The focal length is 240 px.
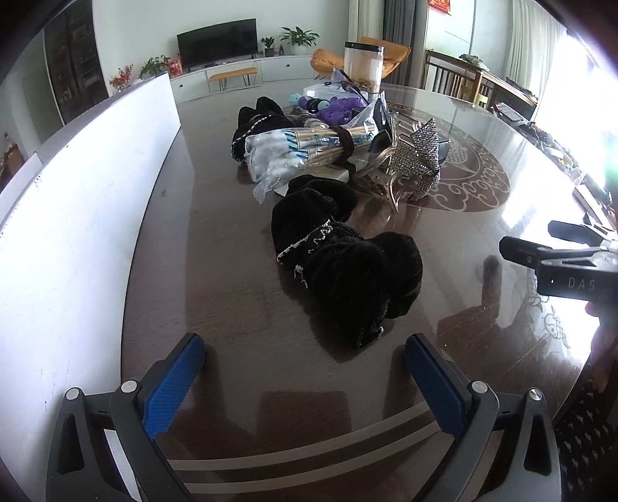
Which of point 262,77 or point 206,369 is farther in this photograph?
point 262,77

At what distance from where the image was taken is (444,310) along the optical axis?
14.5 centimetres

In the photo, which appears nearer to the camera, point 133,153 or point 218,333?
point 218,333

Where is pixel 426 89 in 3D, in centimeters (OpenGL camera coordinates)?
(127.3, 183.9, -168.0)

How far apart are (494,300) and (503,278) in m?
0.031

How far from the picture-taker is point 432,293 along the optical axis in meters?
0.153

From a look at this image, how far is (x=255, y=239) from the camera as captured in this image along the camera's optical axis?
180mm

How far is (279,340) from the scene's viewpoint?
136 millimetres

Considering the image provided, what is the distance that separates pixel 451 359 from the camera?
0.125 meters

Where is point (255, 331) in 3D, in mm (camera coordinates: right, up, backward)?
(-29, -38, -139)

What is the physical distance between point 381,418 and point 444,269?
4.70 inches

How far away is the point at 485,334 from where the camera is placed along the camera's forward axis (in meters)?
0.132

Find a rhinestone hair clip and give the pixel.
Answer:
(419, 162)

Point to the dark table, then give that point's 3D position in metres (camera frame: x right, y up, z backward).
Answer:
(216,239), at (-0.068, 0.023, -0.180)

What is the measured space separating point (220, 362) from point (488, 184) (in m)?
0.366

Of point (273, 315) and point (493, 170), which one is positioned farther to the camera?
point (493, 170)

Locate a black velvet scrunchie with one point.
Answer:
(343, 266)

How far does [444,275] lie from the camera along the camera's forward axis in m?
0.161

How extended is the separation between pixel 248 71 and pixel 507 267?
8.679ft

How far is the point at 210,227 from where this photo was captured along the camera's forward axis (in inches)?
7.39
